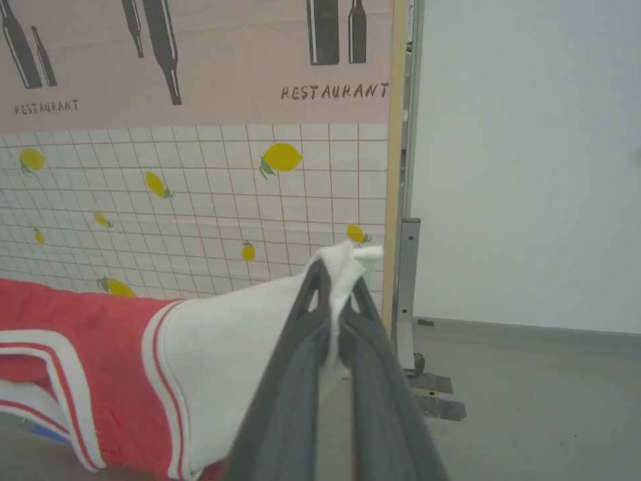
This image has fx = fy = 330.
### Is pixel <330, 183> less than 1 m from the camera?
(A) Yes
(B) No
A

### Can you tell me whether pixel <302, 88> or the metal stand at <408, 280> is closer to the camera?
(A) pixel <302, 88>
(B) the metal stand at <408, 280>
A

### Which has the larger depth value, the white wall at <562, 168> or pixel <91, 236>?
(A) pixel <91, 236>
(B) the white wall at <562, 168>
A

